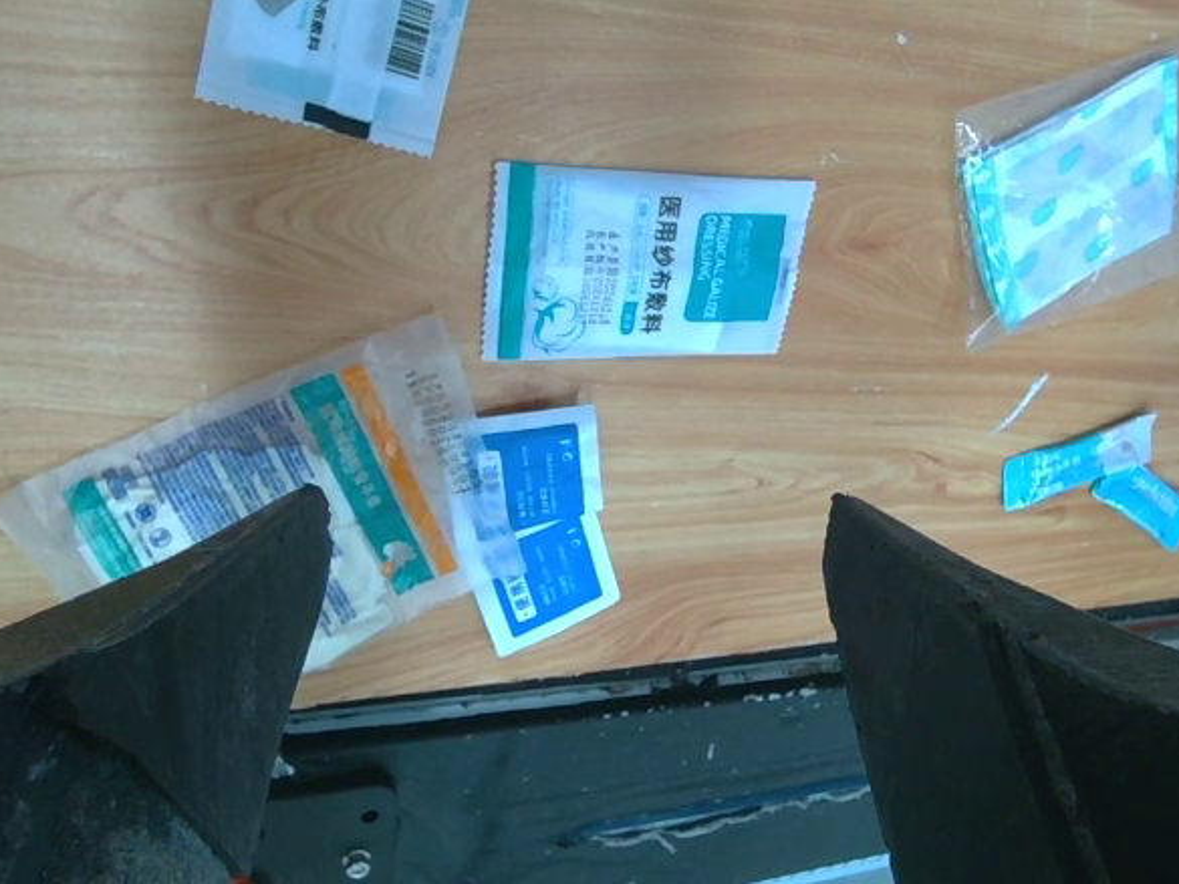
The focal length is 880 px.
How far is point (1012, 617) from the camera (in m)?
0.092
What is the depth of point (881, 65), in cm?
27.0
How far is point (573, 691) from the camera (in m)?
0.341
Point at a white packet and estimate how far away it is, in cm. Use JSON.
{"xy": [643, 260], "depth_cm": 26.7}
